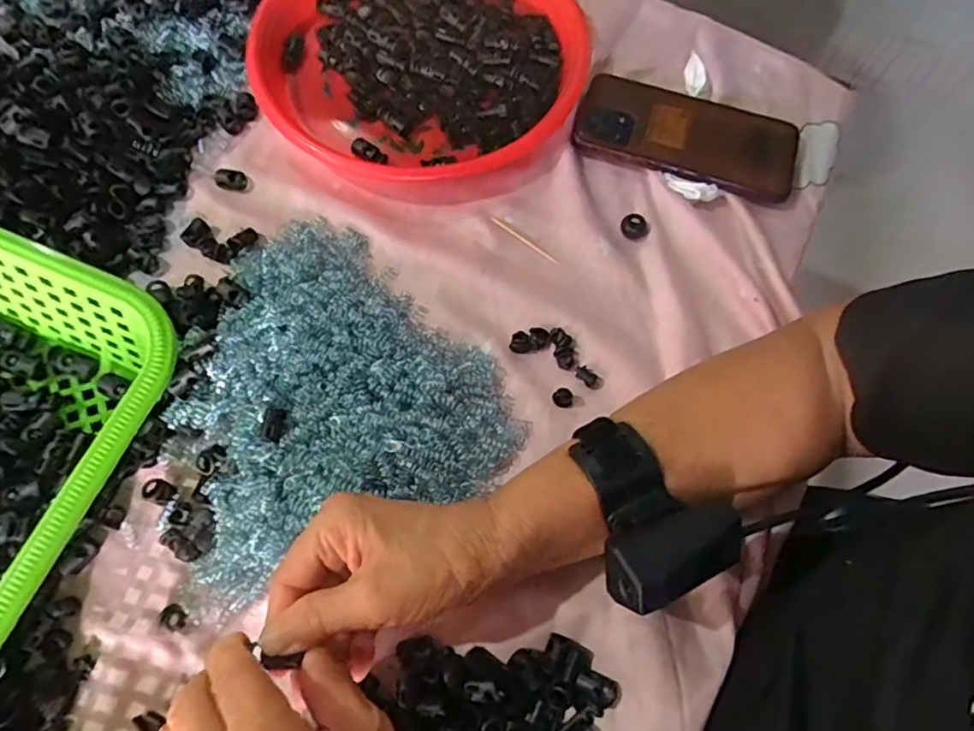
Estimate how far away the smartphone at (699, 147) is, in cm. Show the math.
Edges: (578, 109), (794, 169)
True size across the line of sight ≈ 17.3 cm
Size in pixels = sqrt((794 - 578)^2 + (169 - 109)^2) = 224 px
Focal length ≈ 600 px
Depth = focal length * true size / size in pixels = 600 * 17.3 / 224 = 46.3 cm
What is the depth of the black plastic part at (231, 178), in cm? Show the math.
Edges: (213, 177), (249, 182)
True size across the line of sight ≈ 2.6 cm
Size in pixels = sqrt((249 - 213)^2 + (182 - 177)^2) = 36 px
Depth = focal length * true size / size in pixels = 600 * 2.6 / 36 = 43.3 cm
